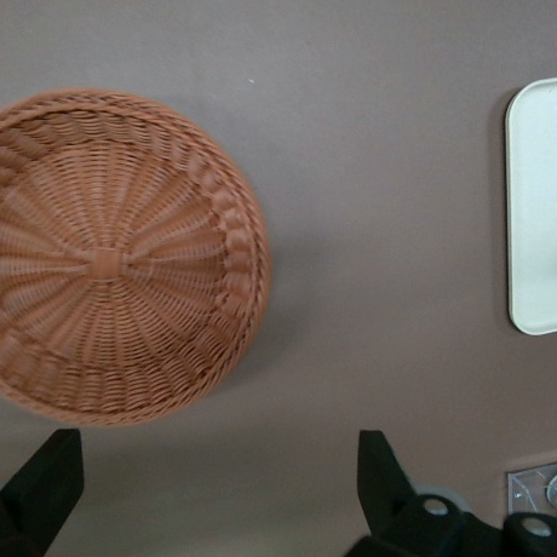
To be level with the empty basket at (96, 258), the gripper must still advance 29 cm.
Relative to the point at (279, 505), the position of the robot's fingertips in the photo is higher.
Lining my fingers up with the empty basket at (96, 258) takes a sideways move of 14 cm left.
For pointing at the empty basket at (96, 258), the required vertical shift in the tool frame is up.
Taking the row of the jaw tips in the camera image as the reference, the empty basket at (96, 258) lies above it.
